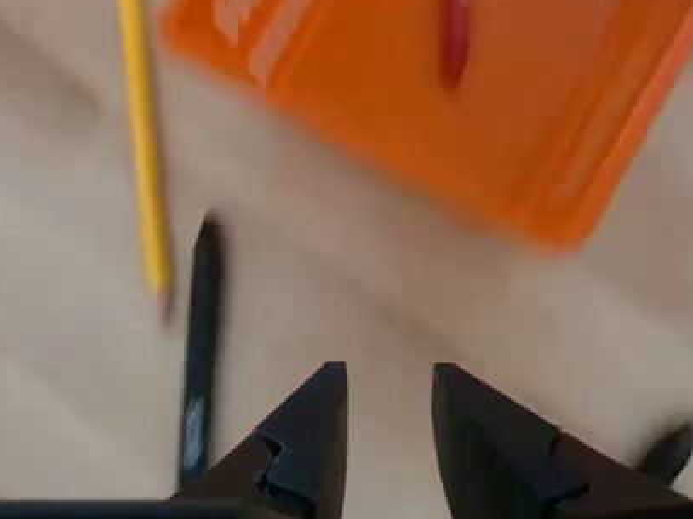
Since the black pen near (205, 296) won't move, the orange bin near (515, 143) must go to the left in the image to meet it.
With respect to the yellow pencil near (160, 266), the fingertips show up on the right side of the frame.
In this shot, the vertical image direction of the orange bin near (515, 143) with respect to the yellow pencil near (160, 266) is up.
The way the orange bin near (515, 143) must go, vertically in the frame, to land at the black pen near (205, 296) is down.
